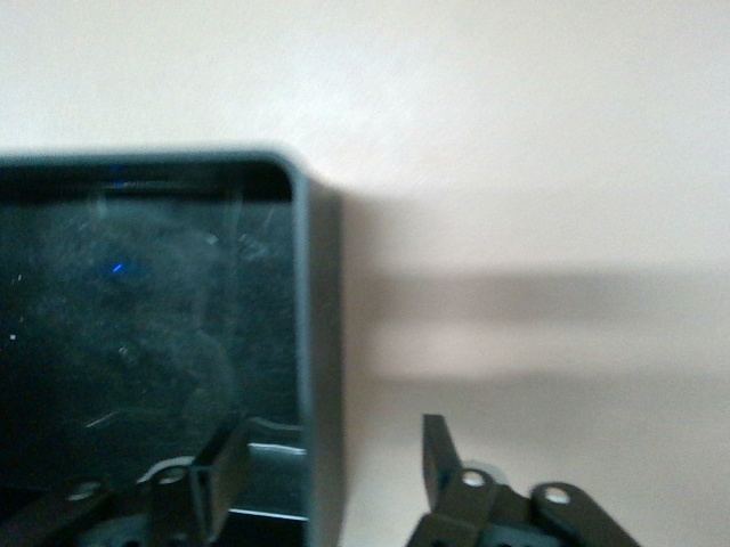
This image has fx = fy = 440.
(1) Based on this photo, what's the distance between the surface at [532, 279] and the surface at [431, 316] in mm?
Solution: Approx. 61 millimeters.
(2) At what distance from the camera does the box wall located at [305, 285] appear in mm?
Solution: Approx. 187 millimeters.
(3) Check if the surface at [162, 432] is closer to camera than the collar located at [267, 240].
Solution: Not visible.
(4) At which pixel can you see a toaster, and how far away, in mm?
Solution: Not found.
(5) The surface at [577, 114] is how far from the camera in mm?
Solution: Approx. 233 millimeters.
